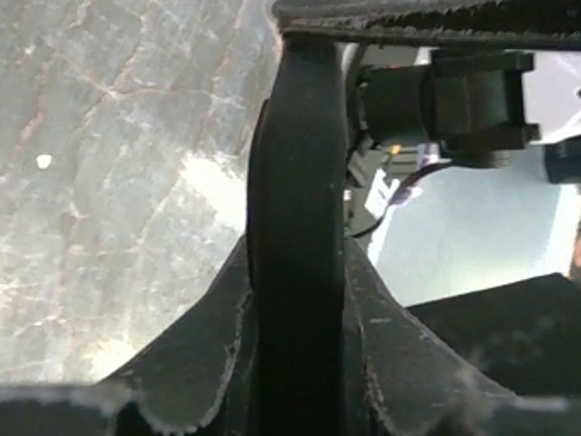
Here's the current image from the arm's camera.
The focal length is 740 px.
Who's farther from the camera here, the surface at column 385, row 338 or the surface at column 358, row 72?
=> the surface at column 358, row 72
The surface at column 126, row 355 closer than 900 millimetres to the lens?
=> yes
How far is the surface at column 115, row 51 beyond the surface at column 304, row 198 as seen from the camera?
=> roughly 306 millimetres
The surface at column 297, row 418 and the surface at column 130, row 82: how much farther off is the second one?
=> roughly 311 millimetres
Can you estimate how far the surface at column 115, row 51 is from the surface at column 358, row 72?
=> roughly 230 millimetres
